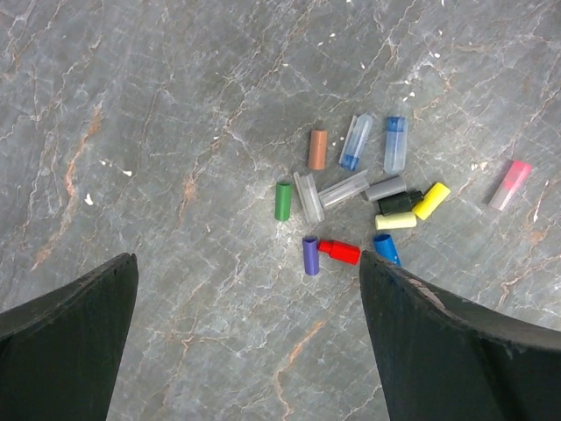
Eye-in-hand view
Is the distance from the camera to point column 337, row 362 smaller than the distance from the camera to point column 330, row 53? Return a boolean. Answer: False
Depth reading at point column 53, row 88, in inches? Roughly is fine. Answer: Approximately 12 in.
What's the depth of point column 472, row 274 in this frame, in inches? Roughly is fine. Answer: Approximately 13 in.
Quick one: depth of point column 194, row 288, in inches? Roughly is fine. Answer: Approximately 14 in.
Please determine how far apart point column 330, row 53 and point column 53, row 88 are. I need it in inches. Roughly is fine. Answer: Approximately 9 in.
